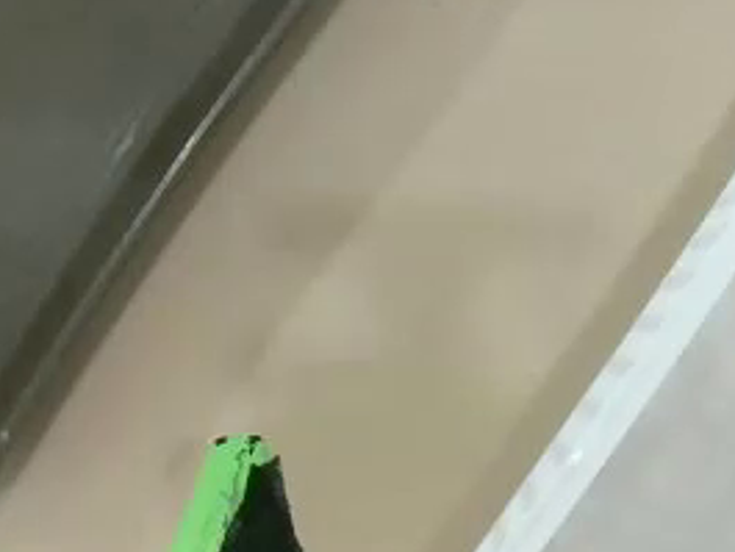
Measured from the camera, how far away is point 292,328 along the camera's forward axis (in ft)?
0.83

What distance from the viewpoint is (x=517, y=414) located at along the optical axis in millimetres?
248

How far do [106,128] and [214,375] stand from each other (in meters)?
0.07

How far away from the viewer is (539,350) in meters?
0.25

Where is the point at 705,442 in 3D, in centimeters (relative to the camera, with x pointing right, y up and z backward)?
(8.6, -4.4, -24.5)

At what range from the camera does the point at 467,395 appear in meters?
0.25

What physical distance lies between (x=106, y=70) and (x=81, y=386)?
0.266 ft

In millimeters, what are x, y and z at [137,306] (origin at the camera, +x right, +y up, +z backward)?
(-60, -8, -255)

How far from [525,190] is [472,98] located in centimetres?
2.7

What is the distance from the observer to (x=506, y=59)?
251 mm

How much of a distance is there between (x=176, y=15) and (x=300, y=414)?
4.17 inches

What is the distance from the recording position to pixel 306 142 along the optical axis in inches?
9.96

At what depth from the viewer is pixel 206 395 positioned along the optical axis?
253 millimetres

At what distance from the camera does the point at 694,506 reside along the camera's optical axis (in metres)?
0.24

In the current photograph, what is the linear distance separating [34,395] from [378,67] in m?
0.12

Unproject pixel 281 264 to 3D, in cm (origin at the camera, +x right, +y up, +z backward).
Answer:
(-2.2, 0.3, -25.3)

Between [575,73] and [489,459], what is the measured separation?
0.331 feet

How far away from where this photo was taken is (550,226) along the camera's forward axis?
0.25 metres
